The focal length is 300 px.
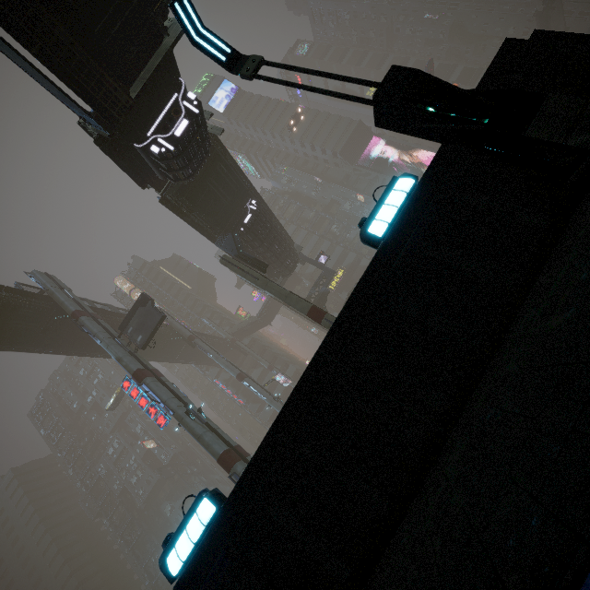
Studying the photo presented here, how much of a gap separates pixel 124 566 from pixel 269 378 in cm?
6344

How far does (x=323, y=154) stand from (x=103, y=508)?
9272 centimetres

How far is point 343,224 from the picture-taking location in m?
62.8

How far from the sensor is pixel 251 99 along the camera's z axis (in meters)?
77.6

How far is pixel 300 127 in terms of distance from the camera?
229 feet

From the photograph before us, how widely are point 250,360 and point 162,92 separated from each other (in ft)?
177

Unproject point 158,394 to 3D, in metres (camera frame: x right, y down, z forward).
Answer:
(-9.47, 6.86, 20.41)

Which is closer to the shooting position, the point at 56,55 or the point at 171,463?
the point at 56,55

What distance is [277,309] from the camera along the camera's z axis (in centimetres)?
5975

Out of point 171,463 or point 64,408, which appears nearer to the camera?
point 171,463

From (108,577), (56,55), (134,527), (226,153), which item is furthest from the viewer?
(108,577)

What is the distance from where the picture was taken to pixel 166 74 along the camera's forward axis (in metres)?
12.9

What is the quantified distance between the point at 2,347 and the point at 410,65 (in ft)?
319

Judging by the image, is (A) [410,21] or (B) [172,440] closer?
(B) [172,440]

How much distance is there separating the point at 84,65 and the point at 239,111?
79636 millimetres

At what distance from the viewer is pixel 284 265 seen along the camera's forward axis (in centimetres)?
3198

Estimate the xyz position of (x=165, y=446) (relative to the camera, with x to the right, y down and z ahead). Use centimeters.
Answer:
(-2739, 3206, 6238)

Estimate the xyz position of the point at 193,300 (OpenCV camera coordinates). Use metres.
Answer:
(-24.30, 1.43, 70.38)

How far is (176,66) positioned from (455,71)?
278ft

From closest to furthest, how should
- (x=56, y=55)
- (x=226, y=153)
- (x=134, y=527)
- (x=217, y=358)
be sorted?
(x=56, y=55) → (x=226, y=153) → (x=217, y=358) → (x=134, y=527)

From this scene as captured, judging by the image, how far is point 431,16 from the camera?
75.6m

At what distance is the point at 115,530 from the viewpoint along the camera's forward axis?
6116cm

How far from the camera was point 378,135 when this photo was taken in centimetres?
6606
